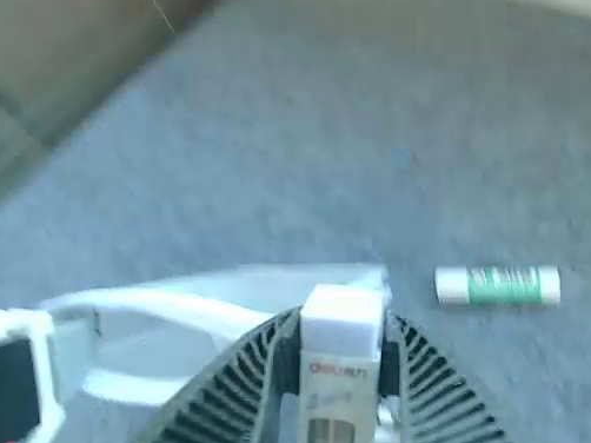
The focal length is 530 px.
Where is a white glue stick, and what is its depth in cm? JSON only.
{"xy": [497, 285], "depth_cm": 35.8}
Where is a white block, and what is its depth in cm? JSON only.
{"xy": [336, 412], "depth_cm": 12.0}
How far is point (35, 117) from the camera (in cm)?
60.9
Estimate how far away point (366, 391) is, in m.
0.12
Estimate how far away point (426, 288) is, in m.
0.39
